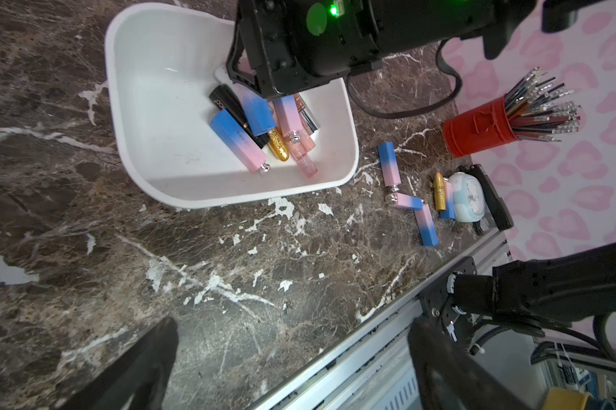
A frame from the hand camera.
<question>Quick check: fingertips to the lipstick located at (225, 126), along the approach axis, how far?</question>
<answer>About 19.9 centimeters, forward only.</answer>
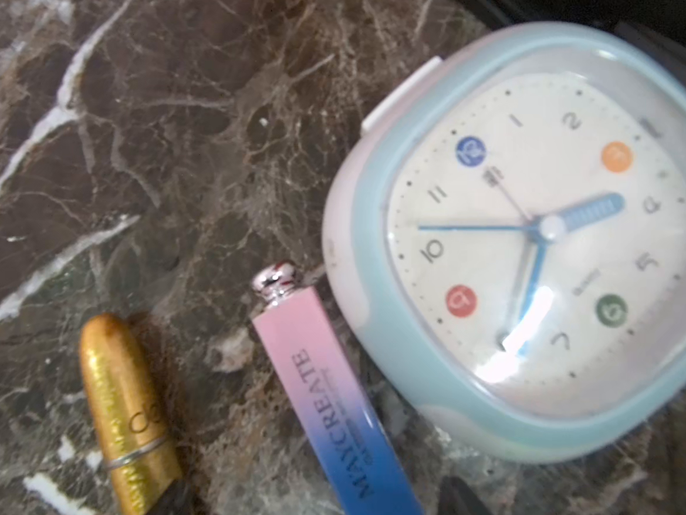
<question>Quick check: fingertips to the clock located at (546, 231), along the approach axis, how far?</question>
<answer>About 2.6 centimeters, forward only.</answer>
